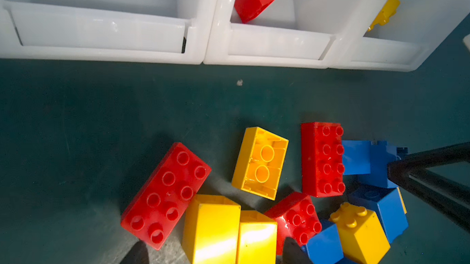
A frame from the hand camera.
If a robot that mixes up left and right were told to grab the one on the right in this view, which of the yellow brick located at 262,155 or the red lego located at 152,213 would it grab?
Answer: the red lego
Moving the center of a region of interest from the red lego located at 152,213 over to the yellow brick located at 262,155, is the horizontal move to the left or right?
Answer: right
